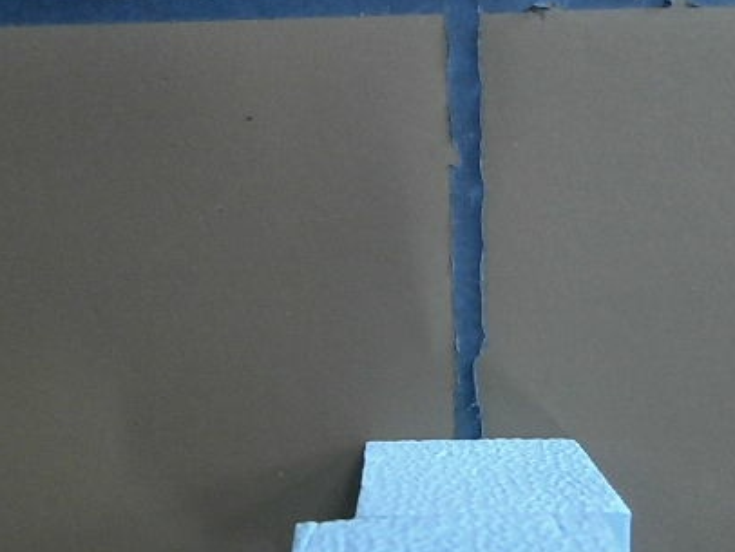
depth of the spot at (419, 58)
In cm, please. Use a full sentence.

The spot at (419, 58) has a depth from the camera of 23.5 centimetres.

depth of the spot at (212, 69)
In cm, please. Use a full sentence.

The spot at (212, 69) has a depth from the camera of 23.7 centimetres.

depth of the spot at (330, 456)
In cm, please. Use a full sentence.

The spot at (330, 456) has a depth from the camera of 24.3 centimetres.

